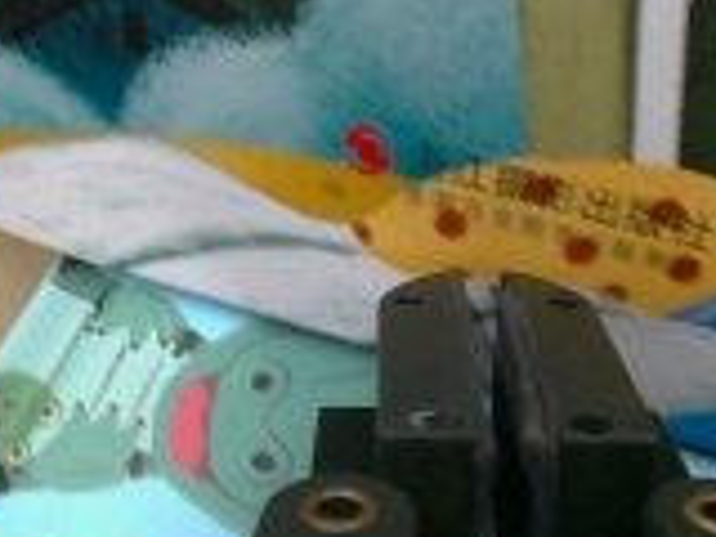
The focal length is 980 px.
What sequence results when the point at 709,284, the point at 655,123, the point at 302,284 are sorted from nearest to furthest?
the point at 655,123, the point at 709,284, the point at 302,284

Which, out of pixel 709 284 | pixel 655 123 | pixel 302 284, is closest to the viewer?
pixel 655 123

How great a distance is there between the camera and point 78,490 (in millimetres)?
133

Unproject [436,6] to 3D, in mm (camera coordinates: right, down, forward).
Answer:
(8, -28, 103)

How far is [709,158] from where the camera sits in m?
0.10

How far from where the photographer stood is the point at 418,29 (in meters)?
0.11

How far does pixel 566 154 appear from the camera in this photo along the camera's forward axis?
0.371ft

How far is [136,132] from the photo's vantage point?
13.9 centimetres

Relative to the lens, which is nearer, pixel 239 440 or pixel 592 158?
pixel 592 158

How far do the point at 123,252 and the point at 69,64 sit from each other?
2.9 centimetres

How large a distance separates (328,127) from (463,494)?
73 millimetres

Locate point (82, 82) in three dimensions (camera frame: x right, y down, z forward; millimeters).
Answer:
(-40, -27, 143)

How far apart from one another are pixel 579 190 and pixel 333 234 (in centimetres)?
3.4

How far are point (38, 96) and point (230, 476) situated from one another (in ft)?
0.21

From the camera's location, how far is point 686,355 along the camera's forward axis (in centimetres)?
11.5

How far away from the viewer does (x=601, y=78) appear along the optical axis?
100mm

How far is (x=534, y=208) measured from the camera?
12.6 centimetres

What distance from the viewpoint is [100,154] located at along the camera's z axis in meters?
0.14

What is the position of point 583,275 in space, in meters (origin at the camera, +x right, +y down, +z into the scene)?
(0.028, 0.001, 0.122)

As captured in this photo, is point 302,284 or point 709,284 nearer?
point 709,284

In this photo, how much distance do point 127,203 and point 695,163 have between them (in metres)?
0.08

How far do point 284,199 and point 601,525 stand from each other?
7.7 cm

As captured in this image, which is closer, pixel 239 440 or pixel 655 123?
pixel 655 123
